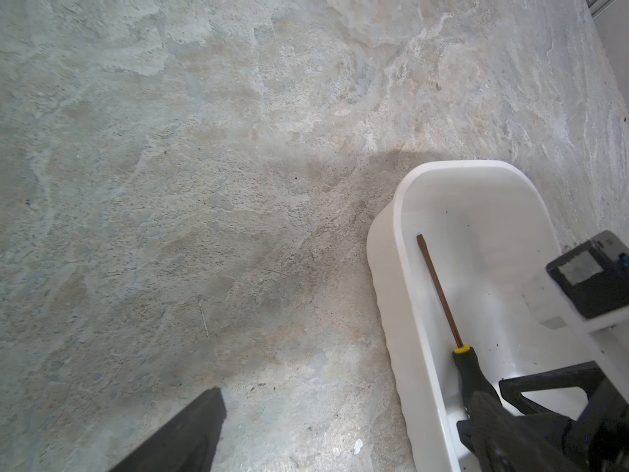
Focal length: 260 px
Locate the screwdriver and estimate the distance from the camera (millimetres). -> 439,294, 247 mm
